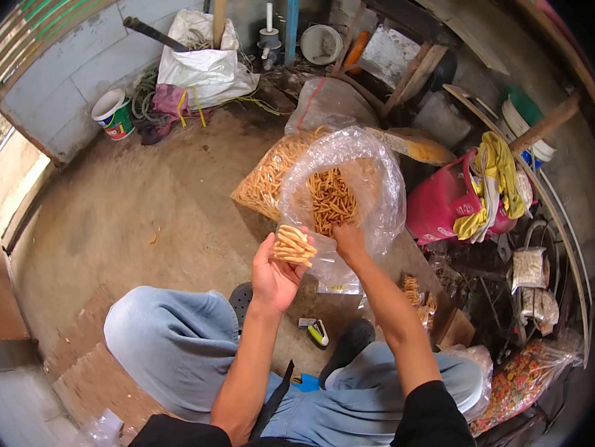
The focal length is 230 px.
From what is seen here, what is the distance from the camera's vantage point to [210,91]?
778 mm

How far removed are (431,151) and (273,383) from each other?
30.76 inches

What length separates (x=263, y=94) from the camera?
90.8 centimetres

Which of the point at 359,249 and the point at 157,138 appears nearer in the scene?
the point at 359,249

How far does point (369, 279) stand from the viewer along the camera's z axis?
1.482ft

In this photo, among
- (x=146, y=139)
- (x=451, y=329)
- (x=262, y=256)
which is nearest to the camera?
(x=262, y=256)

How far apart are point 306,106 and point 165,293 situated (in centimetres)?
76.1

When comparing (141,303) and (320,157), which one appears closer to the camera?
(141,303)

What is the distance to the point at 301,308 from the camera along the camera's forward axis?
70.1 cm

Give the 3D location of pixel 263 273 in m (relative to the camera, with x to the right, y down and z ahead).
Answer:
(-0.054, 0.078, 0.353)

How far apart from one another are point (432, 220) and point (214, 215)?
0.727 meters

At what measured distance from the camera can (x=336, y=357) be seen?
644mm

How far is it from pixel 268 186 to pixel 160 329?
1.584 feet

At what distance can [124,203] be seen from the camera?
692 millimetres

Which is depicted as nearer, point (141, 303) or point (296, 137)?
point (141, 303)

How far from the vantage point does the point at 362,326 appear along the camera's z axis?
66.7 centimetres

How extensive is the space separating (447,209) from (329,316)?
504mm

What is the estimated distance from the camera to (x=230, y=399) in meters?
0.273

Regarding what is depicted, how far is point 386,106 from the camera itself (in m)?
0.846

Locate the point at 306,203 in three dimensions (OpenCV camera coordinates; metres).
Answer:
(0.023, -0.050, 0.587)

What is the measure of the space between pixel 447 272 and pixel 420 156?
55.1 cm

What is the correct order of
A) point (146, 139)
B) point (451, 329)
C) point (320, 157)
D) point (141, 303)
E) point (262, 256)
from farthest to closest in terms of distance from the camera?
1. point (146, 139)
2. point (451, 329)
3. point (320, 157)
4. point (262, 256)
5. point (141, 303)

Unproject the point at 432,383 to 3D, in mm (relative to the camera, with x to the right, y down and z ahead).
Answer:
(206, 231, 229)
